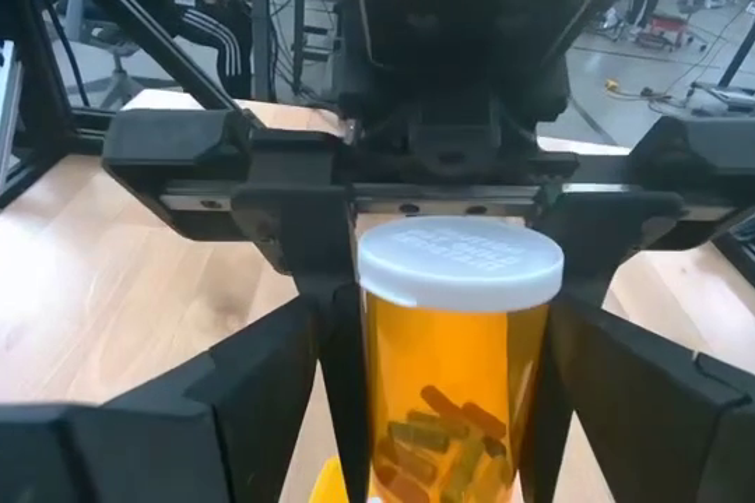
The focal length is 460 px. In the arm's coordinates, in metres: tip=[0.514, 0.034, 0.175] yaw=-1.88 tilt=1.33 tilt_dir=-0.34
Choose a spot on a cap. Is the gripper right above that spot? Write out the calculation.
Cap: pixel (460, 263)
Where the gripper would land: (437, 328)
Error right in the picture ≈ -0.001 m
Error up in the picture ≈ -0.007 m (measured in the arm's xy plane; from this camera angle, the point appears above the landing spot)
Picture right, in the arm's axes = (cos(yaw), sin(yaw)) = (cos(-1.88), sin(-1.88)) = (-0.304, -0.953)
Picture up, in the arm's axes = (-sin(yaw), cos(yaw)) = (0.953, -0.304)
Move = error right · picture right + error up · picture up = -0.001 · (-0.304, -0.953) + (-0.007) · (0.953, -0.304) = (-0.006, 0.003) m
Goal = tip + move = (0.514, 0.034) + (-0.006, 0.003) = (0.508, 0.037) m
Length of the move = √((-0.006)² + 0.003²) = 0.007 m
Lined up (within 0.02 m)? 0.007 < 0.02, so yes
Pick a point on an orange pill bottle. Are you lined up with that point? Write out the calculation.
Orange pill bottle: pixel (453, 377)
Where the gripper would land: (437, 328)
Error right in the picture ≈ 0.000 m
Error up in the picture ≈ -0.020 m
Picture right, in the arm's axes = (cos(yaw), sin(yaw)) = (cos(-1.88), sin(-1.88)) = (-0.304, -0.953)
Picture up, in the arm's axes = (-sin(yaw), cos(yaw)) = (0.953, -0.304)
Move = error right · picture right + error up · picture up = 0.000 · (-0.304, -0.953) + (-0.020) · (0.953, -0.304) = (-0.019, 0.006) m
Goal = tip + move = (0.514, 0.034) + (-0.019, 0.006) = (0.495, 0.040) m
Length of the move = √((-0.019)² + 0.006²) = 0.01992 m
Lined up (within 0.02 m)? 0.01992 < 0.02, so yes
